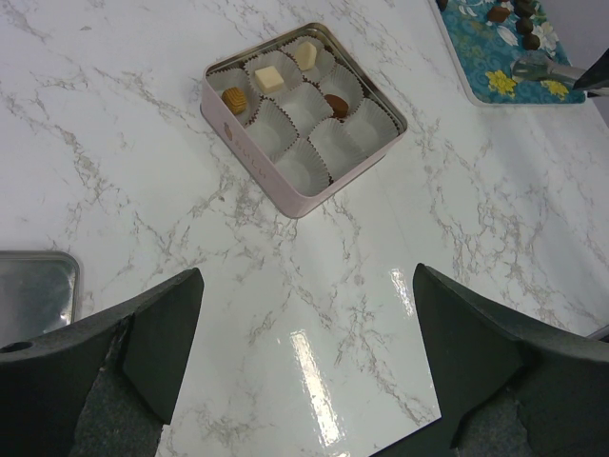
Question: The pink tin at <258, 167> is how far from the point at <328, 238>?
A: 0.112 meters B: 0.070 meters
Answer: A

Question: Out of the pink tin at <258, 167> and the point at <109, 434>, which is closer in?
A: the pink tin at <258, 167> B: the point at <109, 434>
Answer: B

Question: Please tell me the depth of the point at <282, 228> as seen from the camera.
A: 0.188 meters B: 0.414 meters
Answer: B

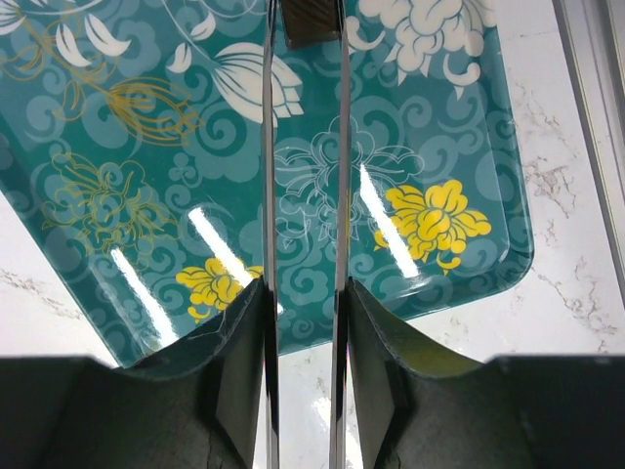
Question: The teal flowered tray at <107, 195> is how far from the point at <604, 85>?
A: 0.126 meters B: 0.058 meters C: 0.274 meters
Answer: C

Question: Out of the point at <318, 22> and the point at <136, 224>, which is closer in?
A: the point at <136, 224> B: the point at <318, 22>
Answer: B

Question: Please tell me the depth of the teal flowered tray at <107, 195> as seen from the camera.
A: 0.219 meters B: 0.102 meters
Answer: A

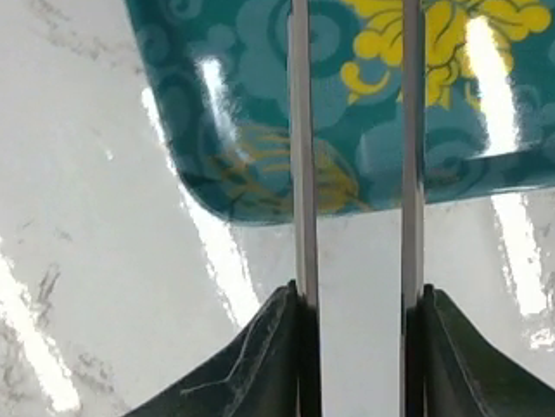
Question: The point at <331, 18> is how far from the point at <381, 85>?
A: 0.025 meters B: 0.048 meters
Answer: A

Question: Please tell me the depth of the point at <498, 57> as seen from the camera.
A: 0.019 meters B: 0.041 meters C: 0.198 meters D: 0.091 meters
Answer: C

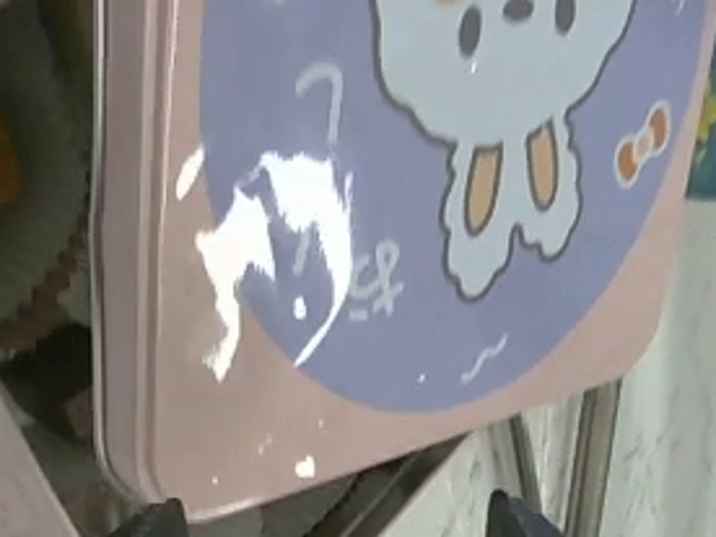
Question: The point at <304, 346> is how far from the lid at <405, 107>?
A: 0.052 meters B: 0.037 meters
Answer: A

Question: Please tell me the depth of the lid at <405, 107> as seen from the camera.
A: 0.096 meters B: 0.210 meters C: 0.044 meters
Answer: B

